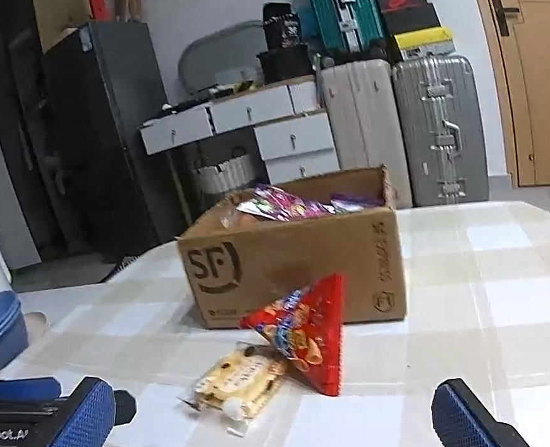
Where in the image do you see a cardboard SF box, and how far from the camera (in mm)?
(293, 272), 329 mm

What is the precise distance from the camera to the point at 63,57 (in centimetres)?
193.9

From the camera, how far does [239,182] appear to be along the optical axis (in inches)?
77.92

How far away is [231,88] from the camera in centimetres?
195.1

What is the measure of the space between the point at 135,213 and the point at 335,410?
213.2 centimetres

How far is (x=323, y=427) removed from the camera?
226 mm

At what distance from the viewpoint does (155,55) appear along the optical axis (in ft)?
7.554

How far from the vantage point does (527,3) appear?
5.076ft

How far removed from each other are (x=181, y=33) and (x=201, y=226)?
2244 mm

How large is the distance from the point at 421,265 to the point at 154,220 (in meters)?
1.965

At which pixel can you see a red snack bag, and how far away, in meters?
[310,335], 0.262 meters

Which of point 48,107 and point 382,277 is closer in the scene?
point 382,277

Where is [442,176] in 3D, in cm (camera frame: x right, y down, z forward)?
(72.2, -21.8, 157.5)

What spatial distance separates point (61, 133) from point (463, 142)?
2270 millimetres

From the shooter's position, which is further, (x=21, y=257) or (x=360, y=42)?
(x=21, y=257)

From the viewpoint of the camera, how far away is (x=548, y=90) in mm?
1685

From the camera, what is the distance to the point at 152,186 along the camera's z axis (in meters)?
2.166

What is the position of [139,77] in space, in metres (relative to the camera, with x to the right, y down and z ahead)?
(-0.813, -0.909, 2.151)

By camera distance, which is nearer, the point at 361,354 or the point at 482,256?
the point at 361,354
